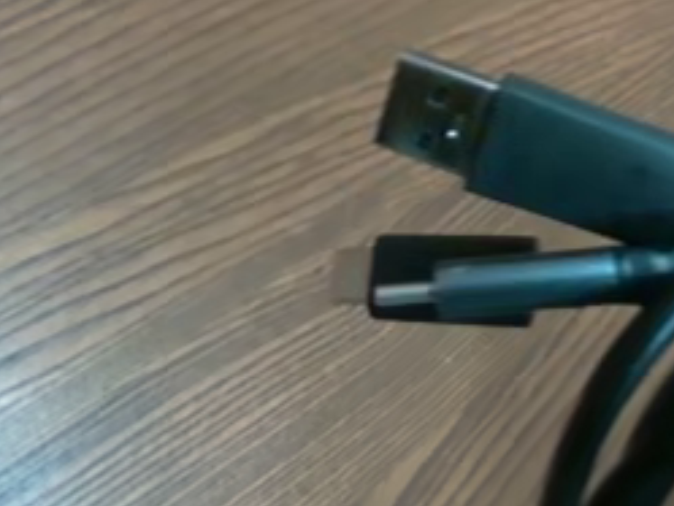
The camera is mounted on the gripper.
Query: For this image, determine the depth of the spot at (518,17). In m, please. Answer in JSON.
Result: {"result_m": 0.541}
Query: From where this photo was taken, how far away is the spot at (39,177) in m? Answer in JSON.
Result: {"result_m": 0.356}
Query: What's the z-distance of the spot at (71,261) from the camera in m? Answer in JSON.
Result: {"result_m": 0.347}
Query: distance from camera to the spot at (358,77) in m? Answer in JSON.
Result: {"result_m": 0.460}
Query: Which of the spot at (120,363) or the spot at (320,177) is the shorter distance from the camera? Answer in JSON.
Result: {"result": "spot at (120,363)"}
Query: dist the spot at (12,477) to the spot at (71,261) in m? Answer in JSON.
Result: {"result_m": 0.088}
